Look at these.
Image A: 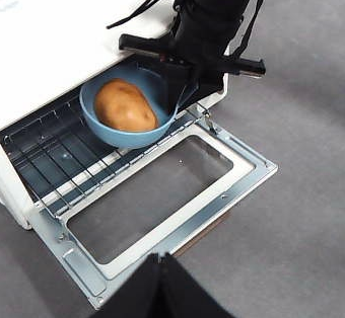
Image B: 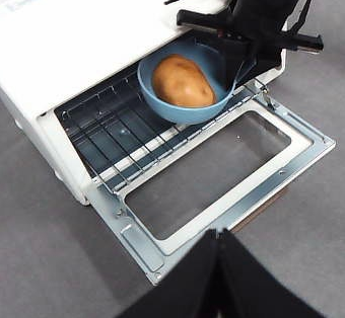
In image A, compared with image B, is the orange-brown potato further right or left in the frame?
left
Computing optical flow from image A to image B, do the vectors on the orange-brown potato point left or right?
right
